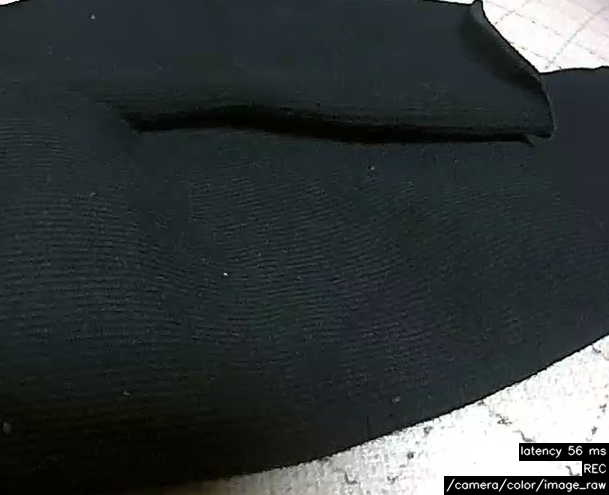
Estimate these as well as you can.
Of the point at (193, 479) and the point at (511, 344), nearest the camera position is the point at (193, 479).
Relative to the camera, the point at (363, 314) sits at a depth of 110 millimetres.
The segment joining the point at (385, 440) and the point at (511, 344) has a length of 35 millimetres.
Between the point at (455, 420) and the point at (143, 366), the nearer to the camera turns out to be the point at (143, 366).
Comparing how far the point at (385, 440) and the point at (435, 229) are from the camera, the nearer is the point at (385, 440).
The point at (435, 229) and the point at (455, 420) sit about 42 millimetres from each other.
